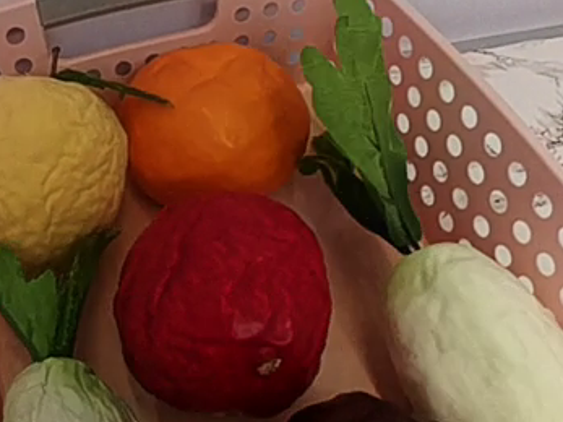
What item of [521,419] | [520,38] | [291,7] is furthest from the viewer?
[520,38]

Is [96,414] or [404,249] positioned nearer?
[96,414]

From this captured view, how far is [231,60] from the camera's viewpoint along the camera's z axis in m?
0.219

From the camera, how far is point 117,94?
0.222 m

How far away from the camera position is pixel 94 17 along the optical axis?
0.220m

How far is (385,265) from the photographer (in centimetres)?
23.2

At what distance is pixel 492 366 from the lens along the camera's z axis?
0.500 ft

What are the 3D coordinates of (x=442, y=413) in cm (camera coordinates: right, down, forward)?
(5.0, 6.3, 15.8)

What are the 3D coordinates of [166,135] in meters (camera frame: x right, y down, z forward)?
(-0.043, -0.028, 0.202)

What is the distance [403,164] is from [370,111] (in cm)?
2.3

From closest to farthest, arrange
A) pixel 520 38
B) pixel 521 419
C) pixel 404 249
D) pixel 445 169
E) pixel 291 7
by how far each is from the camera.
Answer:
pixel 521 419 < pixel 404 249 < pixel 445 169 < pixel 291 7 < pixel 520 38

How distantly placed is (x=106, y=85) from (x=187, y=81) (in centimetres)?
3.6

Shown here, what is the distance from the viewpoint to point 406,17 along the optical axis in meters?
0.213

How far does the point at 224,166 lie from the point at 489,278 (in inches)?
4.09

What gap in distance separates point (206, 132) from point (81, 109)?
47mm

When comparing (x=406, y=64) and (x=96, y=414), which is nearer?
(x=96, y=414)

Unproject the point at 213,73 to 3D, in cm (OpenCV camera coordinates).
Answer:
(-2.7, -5.4, 21.2)

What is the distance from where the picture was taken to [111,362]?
19.5 cm

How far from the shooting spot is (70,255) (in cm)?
18.2

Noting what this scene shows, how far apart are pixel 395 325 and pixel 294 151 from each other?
87 mm

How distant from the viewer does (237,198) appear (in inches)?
6.41

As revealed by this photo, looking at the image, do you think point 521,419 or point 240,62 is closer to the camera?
point 521,419

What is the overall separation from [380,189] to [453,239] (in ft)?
0.181
